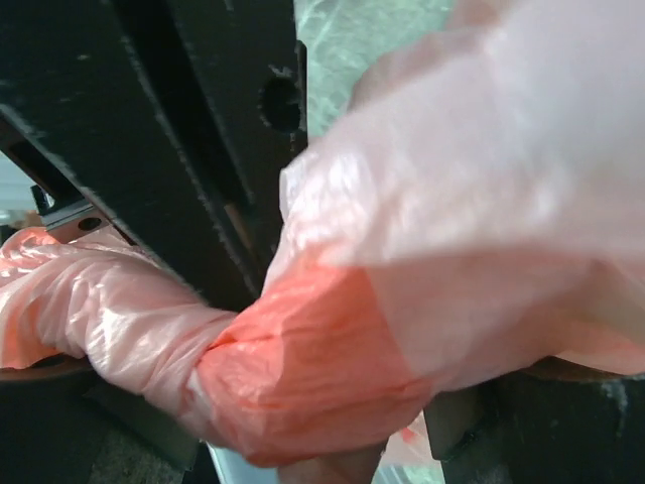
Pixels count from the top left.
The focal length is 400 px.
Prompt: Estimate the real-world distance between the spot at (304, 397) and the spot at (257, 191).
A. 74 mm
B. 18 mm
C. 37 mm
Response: C. 37 mm

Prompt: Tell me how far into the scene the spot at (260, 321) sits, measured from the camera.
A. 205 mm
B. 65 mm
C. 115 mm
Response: B. 65 mm

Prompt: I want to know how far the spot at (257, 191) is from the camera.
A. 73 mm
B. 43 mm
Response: A. 73 mm

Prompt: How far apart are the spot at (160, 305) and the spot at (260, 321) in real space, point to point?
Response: 23 mm.

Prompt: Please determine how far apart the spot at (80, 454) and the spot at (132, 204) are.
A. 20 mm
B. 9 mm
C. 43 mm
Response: C. 43 mm

